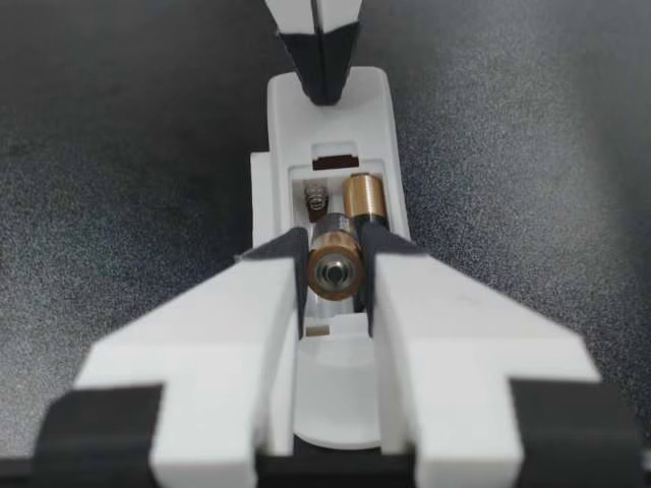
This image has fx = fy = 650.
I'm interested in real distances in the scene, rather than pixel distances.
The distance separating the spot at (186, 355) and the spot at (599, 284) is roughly 19.4 cm.
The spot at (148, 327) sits 7.4 cm from the camera.
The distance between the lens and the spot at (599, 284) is 22.6 cm.
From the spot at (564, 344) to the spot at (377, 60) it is 23.5 cm.
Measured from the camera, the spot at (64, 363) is 21.7 cm away.
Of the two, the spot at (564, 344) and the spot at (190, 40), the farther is the spot at (190, 40).
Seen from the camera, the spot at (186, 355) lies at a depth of 6.7 cm.
